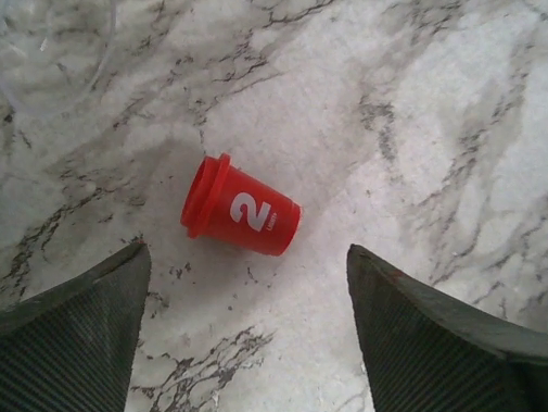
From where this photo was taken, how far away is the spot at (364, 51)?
8.1 in

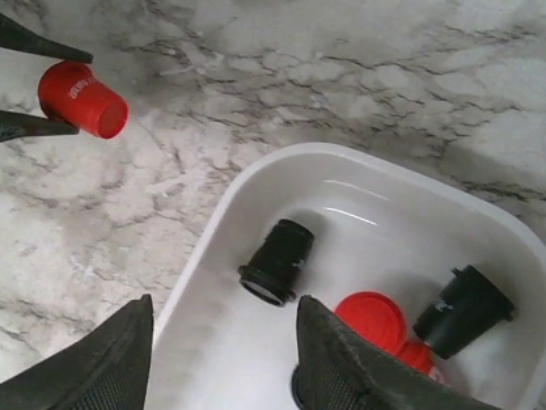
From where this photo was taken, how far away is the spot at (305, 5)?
13.7 in

